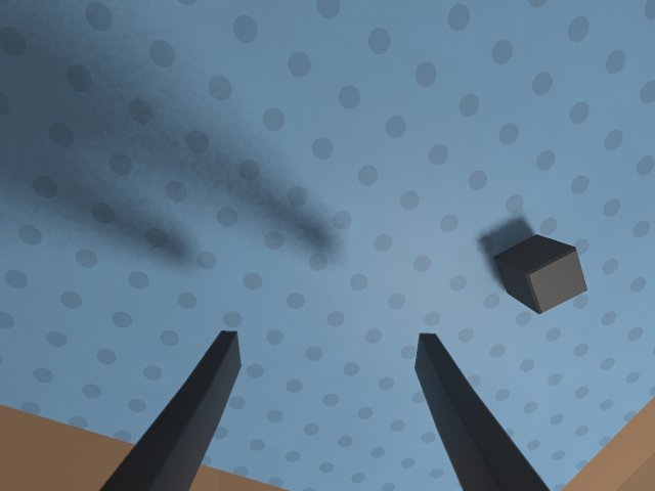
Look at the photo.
**Question:** Which one is less deep in the scene, the block at x=541, y=272 or pixel x=490, y=358?
**Answer:** block at x=541, y=272

**Question:** Which one is less deep in the scene, pixel x=294, y=278 or pixel x=328, y=478?
**Answer:** pixel x=294, y=278

**Question:** Which one is less deep in the scene, pixel x=11, y=462 or pixel x=120, y=229?
**Answer:** pixel x=120, y=229

**Question:** distance the block at x=541, y=272 and pixel x=120, y=229
(in inches) Leave out the unit.
**Answer:** 7.5

**Question:** What's the straight distance from pixel x=361, y=287 over to pixel x=328, y=478, in inches? Leave out the unit.
**Answer:** 5.3

**Question:** From the camera, how far is pixel x=361, y=287, in inches? Leave out the unit.
**Answer:** 5.9

**Question:** the camera and pixel x=31, y=357 less than 9 in apart? Answer yes or no.
**Answer:** Yes.

